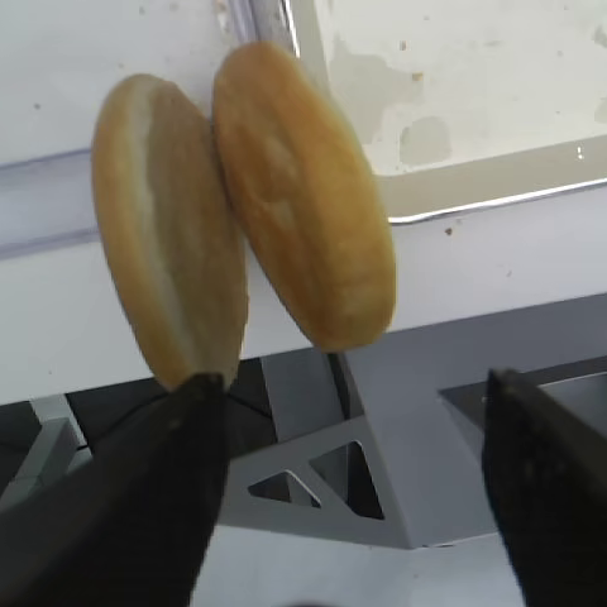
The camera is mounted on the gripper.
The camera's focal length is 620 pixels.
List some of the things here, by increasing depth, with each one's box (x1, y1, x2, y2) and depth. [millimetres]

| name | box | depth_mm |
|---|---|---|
| bread roll | [214, 43, 396, 350] | 149 |
| bread roll | [92, 75, 248, 389] | 151 |

